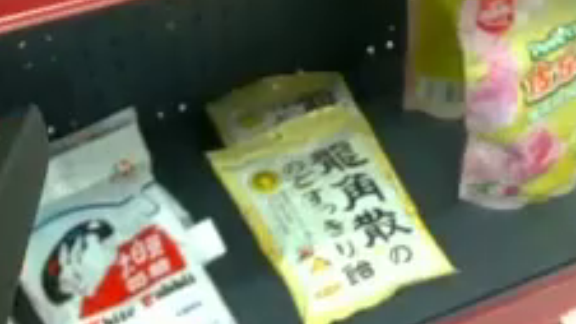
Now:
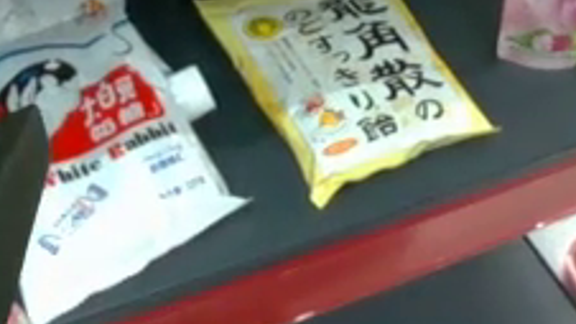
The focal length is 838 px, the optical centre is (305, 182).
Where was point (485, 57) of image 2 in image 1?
[449, 199]
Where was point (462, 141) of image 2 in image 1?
[429, 281]
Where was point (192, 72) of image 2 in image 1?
[207, 224]
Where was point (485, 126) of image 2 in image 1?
[448, 268]
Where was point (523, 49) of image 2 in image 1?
[480, 194]
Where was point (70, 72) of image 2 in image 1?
[108, 231]
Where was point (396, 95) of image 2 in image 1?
[373, 242]
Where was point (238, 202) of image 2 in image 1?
out of view
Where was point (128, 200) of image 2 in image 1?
out of view
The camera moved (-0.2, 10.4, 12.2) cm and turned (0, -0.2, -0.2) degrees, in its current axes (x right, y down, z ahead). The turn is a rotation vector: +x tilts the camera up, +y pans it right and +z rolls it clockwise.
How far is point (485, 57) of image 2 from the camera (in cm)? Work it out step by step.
Match in image 1: (449, 199)
Lens distortion: small
Corrected for the turn = (449, 199) rotated by (0, 0.2, 0.2) degrees = (452, 200)
Shift in y = 200 - 57 = 143 px
Pixels from centre = 200 - 182 = 18 px
Depth = (focal length * move down - pixels from centre * move ahead) / shift = (838 * 10.4 - 18 * 12.2) / 143 = (8715.2 - 219.6) / 143 = 8495.6 / 143 = 59.4 cm
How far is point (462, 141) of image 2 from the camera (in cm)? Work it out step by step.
Match in image 1: (429, 281)
Lens distortion: small
Corrected for the turn = (429, 281) rotated by (0, 0.2, 0.2) degrees = (432, 281)
Shift in y = 281 - 141 = 140 px
Pixels from centre = 281 - 182 = 99 px
Depth = (focal length * move down - pixels from centre * move ahead) / shift = (838 * 10.4 - 99 * 12.2) / 140 = (8715.2 - 1207.8) / 140 = 7507.4 / 140 = 53.6 cm
